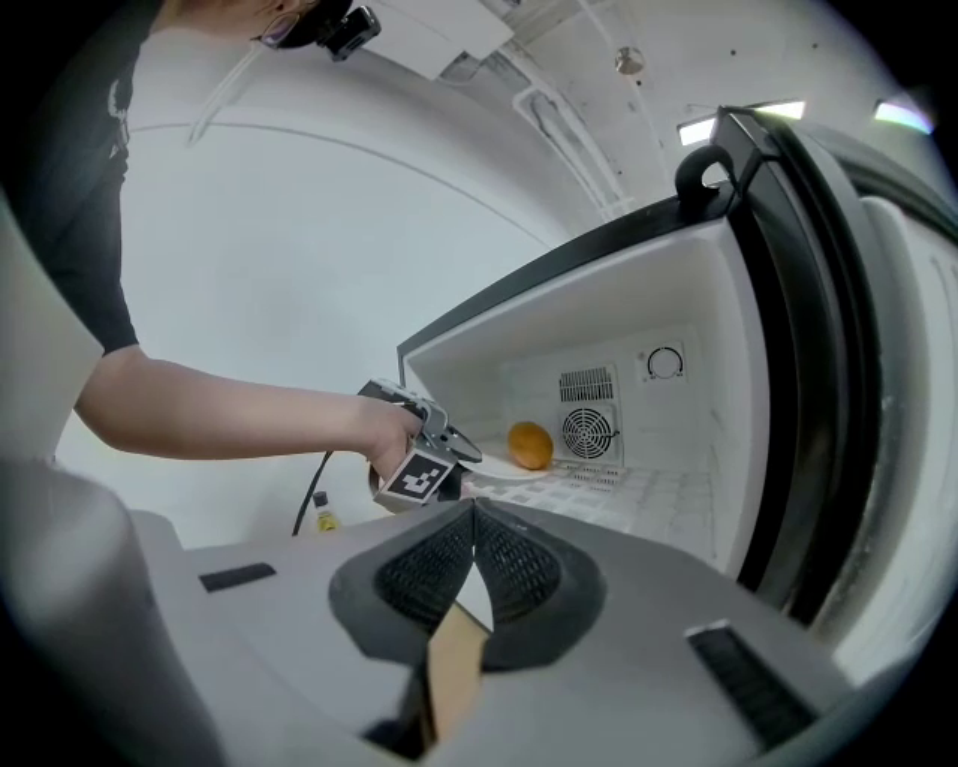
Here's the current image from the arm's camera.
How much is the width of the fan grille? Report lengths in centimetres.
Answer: 7.9 cm
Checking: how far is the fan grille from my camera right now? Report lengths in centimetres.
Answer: 31.6 cm
